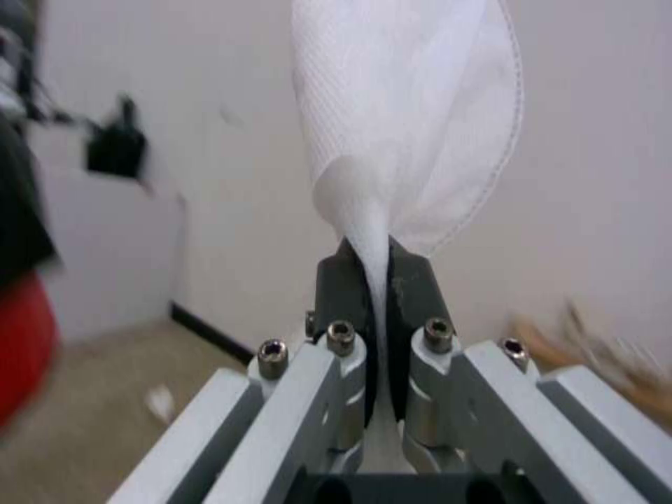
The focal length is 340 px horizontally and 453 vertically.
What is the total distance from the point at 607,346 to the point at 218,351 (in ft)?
3.632

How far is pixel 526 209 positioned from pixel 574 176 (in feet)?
0.386

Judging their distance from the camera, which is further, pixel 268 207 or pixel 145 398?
pixel 268 207

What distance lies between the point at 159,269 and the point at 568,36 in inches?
54.06

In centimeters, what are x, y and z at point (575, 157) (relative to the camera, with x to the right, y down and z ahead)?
(58.3, -17.8, 83.2)

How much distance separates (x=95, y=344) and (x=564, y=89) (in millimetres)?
1455

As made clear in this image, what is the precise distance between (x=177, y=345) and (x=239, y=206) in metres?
0.433

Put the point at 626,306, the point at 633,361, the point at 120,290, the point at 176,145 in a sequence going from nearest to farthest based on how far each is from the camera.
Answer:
the point at 633,361 < the point at 626,306 < the point at 120,290 < the point at 176,145

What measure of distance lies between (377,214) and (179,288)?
4.614ft

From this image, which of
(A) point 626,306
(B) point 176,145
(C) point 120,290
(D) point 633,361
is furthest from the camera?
(B) point 176,145

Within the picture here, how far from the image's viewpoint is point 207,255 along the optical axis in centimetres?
135.7

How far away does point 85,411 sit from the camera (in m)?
0.823

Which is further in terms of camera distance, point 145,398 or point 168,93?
point 168,93

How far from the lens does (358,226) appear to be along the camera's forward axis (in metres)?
0.116

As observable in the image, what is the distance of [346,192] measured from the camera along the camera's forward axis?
0.386ft

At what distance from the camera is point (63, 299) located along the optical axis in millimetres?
989

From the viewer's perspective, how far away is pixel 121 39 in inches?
59.61

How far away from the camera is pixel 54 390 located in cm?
86.3

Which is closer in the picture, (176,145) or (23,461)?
(23,461)

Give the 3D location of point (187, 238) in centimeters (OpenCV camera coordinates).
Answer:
(-59.5, -4.6, 135.2)

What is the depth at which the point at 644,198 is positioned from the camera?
2.555 ft

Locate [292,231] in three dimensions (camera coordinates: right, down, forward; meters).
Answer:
(-0.153, -0.058, 1.186)

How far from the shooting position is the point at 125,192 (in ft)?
3.594
